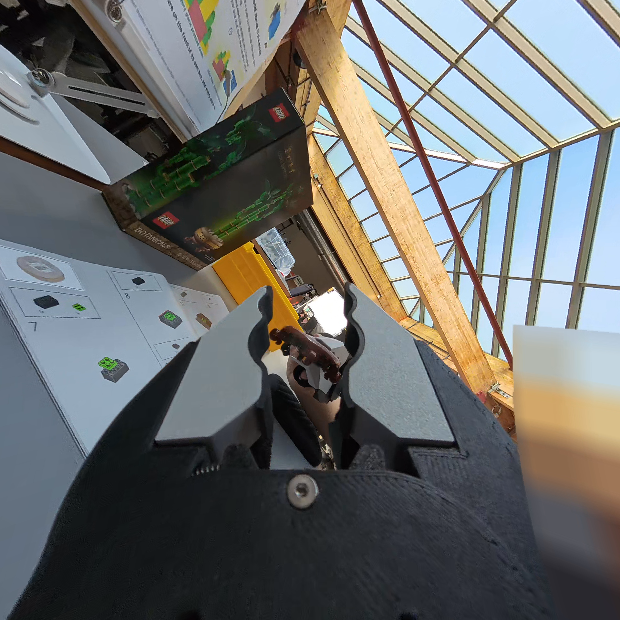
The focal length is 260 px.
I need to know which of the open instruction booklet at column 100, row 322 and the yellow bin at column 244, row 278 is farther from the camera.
The yellow bin

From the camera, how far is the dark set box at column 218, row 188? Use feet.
1.1 ft

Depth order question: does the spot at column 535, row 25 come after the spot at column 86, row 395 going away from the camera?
Yes

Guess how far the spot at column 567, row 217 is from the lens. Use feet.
15.6 ft

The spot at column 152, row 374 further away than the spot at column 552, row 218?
No

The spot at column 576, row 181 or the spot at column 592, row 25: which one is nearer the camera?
The spot at column 592, row 25

